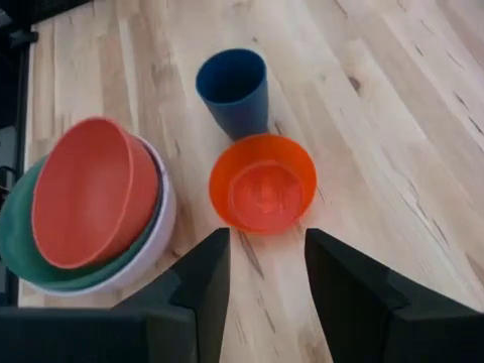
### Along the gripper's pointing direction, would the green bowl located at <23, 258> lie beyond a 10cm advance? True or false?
True

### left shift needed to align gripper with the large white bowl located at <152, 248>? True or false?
True

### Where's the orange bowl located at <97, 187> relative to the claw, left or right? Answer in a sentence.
Pretty sure it's left.

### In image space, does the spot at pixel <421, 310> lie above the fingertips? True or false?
False.

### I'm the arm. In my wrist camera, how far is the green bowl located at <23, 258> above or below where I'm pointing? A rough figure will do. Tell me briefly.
A correction of 12cm down.

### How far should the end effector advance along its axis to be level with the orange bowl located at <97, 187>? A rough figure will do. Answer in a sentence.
The orange bowl located at <97, 187> is 26cm ahead.

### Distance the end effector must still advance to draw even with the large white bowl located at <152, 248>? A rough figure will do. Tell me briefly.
18cm more.

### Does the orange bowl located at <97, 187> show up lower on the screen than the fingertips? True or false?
False.

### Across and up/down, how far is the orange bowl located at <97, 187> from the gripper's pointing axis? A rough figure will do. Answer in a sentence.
Shift 17cm left and 8cm down.

